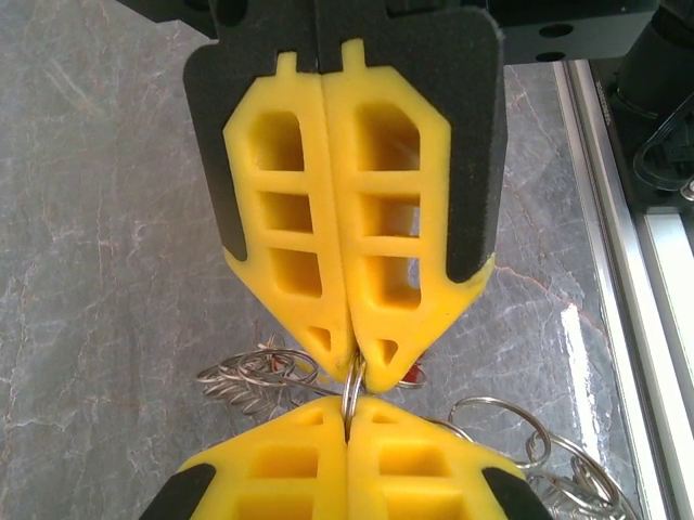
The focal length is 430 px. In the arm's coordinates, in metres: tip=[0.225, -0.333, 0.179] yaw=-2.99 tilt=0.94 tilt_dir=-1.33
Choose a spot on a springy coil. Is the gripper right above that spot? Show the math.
Springy coil: at (271, 379)
Spot straight below the gripper: (385, 459)
Gap right in the picture ≈ -0.067 m
Gap up in the picture ≈ 0.045 m
Picture right, in the arm's axes = (cos(yaw), sin(yaw)) = (cos(-2.99), sin(-2.99)) = (-0.989, -0.151)
Picture up, in the arm's axes = (-sin(yaw), cos(yaw)) = (0.151, -0.989)
Move = gap right × picture right + gap up × picture up = -0.067 × (-0.989, -0.151) + 0.045 × (0.151, -0.989) = (0.073, -0.034) m
Goal = tip + move = (0.225, -0.333) + (0.073, -0.034) = (0.298, -0.367) m
Distance to move = √(0.073² + (-0.034)²) = 0.081 m
Lined up (within 0.02 m)? 0.081 ≥ 0.02, so no
